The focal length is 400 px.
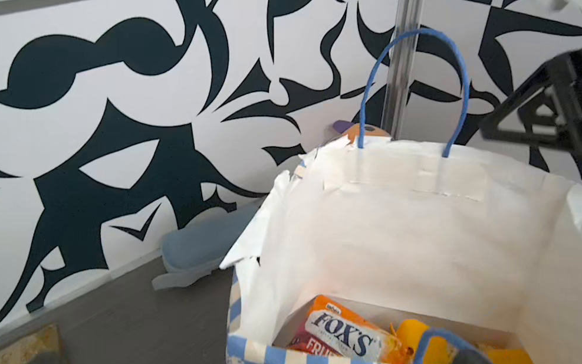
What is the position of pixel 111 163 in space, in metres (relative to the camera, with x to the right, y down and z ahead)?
(-0.265, -0.027, 0.555)

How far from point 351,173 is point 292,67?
36.9 centimetres

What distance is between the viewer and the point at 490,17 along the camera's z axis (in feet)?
2.368

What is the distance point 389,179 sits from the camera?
15.86 inches

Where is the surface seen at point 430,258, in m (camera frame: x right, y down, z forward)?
(0.144, 0.073, 0.444)

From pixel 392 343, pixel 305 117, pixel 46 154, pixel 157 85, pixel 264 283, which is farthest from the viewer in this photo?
pixel 305 117

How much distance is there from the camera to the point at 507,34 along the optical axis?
27.99 inches

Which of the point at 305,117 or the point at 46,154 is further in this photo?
the point at 305,117

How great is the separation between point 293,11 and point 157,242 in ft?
1.435

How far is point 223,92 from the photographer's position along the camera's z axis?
2.082 feet

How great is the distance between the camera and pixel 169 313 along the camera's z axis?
547mm

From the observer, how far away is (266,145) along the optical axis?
0.752m

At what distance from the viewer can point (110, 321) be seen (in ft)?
1.749

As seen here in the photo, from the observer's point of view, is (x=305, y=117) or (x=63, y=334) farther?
(x=305, y=117)

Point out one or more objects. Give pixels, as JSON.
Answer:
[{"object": "blue cord handles", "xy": [413, 32]}]

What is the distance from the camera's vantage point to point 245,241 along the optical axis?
0.945ft

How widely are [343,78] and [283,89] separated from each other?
163mm

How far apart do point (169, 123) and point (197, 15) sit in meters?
0.157
